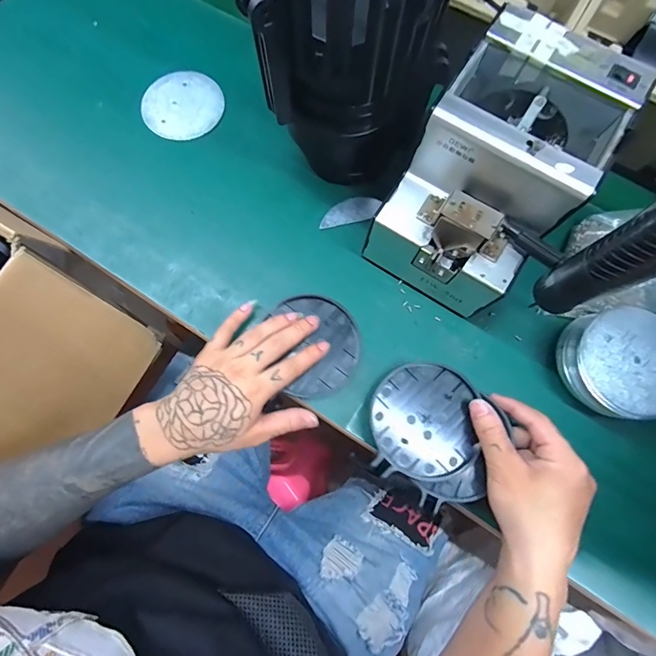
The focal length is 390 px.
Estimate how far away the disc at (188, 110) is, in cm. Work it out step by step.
Edges: (140, 106), (225, 106)
True span ≈ 9.9 cm
Span in pixels = 225 - 140 = 85 px
Depth = focal length × true span / span in pixels = 390 × 9.9 / 85 = 45.4 cm
